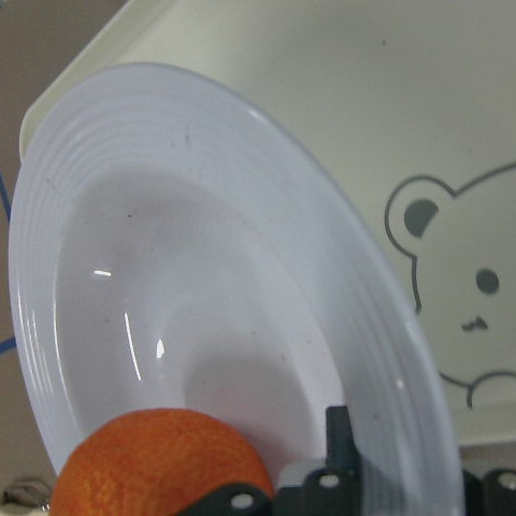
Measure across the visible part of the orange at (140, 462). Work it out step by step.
Physical size ≈ 6.6 cm
Edges: (67, 462), (261, 462)
Size in the image = 261 − 67 = 194 px
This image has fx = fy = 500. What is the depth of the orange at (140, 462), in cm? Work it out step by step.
Depth = focal length × physical size / size in the image = 500 × 6.6 / 194 = 17.0 cm
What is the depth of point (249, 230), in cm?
13.6
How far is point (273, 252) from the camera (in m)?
0.130
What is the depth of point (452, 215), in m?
0.209
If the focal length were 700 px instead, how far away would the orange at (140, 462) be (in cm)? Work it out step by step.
Depth = focal length × physical size / size in the image = 700 × 6.6 / 194 = 23.8 cm
